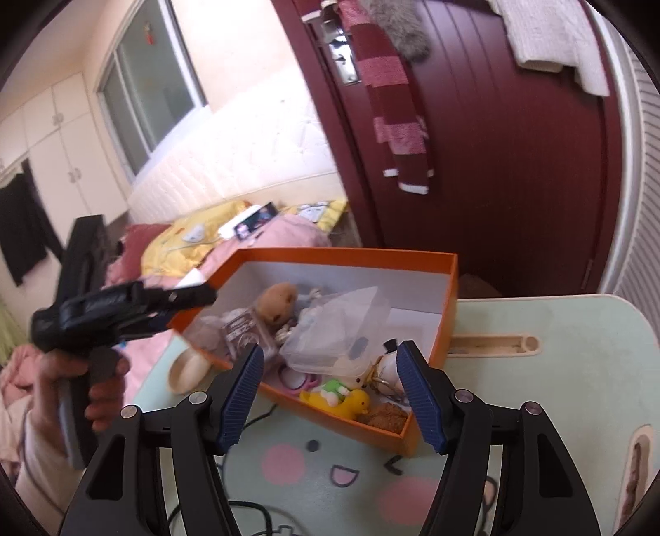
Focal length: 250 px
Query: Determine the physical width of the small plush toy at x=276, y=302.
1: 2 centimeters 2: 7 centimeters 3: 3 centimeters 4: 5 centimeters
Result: 4
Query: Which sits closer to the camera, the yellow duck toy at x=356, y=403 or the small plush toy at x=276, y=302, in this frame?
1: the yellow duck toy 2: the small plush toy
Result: 1
